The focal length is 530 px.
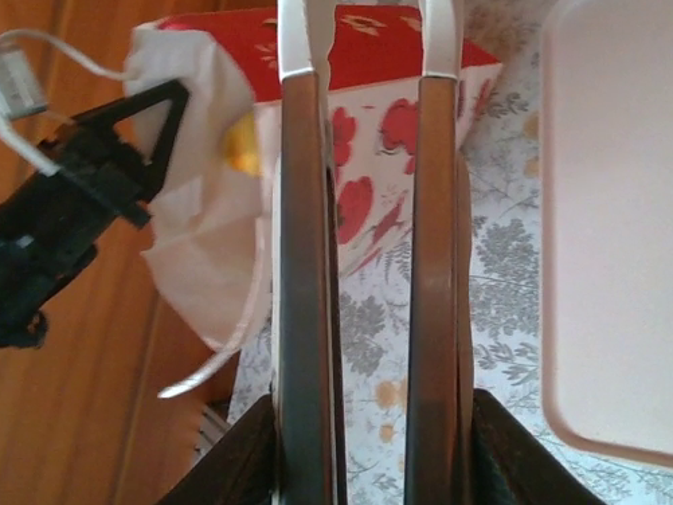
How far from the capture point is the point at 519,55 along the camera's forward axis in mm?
487

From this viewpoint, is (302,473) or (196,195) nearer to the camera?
(302,473)

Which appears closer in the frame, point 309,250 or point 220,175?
point 309,250

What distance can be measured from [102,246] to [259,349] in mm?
270

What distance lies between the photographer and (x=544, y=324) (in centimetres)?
41.9

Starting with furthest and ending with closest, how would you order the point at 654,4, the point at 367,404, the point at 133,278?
the point at 133,278, the point at 367,404, the point at 654,4

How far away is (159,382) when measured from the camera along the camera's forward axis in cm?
84.2

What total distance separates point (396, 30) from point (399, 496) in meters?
0.43

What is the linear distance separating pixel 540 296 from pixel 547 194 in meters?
0.09

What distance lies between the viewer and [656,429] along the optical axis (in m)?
0.34

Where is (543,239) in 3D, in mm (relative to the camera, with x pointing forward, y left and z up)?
(434, -175, 11)

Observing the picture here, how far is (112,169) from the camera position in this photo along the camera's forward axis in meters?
0.33

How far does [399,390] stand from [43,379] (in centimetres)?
51.1

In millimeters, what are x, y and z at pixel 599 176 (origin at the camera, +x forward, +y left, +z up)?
(400, -208, 60)

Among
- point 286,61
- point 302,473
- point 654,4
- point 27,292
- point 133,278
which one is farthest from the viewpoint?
point 133,278

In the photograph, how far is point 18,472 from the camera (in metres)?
0.74

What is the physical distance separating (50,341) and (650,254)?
2.414 ft

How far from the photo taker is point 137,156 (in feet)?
1.19

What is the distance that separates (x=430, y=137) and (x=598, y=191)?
1.173 ft

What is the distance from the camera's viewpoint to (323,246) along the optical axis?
89 millimetres

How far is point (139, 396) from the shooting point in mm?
826

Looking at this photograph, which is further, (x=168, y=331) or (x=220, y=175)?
(x=168, y=331)

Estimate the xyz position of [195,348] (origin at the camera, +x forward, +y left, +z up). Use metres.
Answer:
(0.869, 0.229, -0.156)
